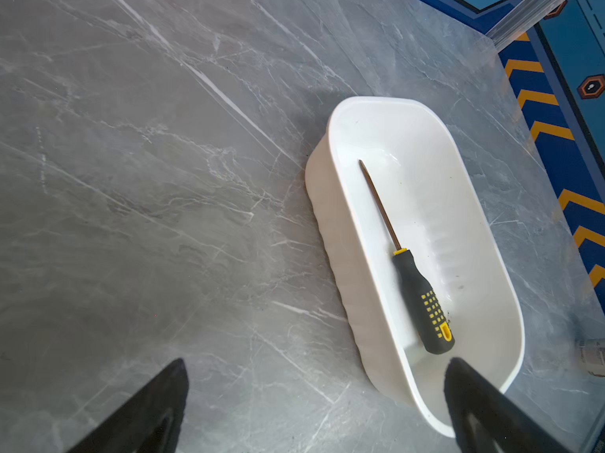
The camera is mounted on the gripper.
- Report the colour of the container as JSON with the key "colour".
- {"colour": "white"}
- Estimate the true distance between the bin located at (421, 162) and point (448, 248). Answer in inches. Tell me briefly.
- roughly 3.7 inches
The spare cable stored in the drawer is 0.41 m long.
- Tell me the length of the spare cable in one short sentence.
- The spare cable is 0.41 m long.
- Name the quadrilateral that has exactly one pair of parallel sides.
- A trapezoid (trapezium)
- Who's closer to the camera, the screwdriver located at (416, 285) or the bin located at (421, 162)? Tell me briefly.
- That would be the screwdriver.
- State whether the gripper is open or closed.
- It is open.
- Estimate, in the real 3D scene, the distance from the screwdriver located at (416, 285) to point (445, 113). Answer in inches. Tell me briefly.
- My estimate is 11.7 inches.
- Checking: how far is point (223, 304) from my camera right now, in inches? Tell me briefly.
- 7.5 inches or so.
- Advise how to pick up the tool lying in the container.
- Grip it firmly around its thick handle and keep the thin tip pointed away from people.
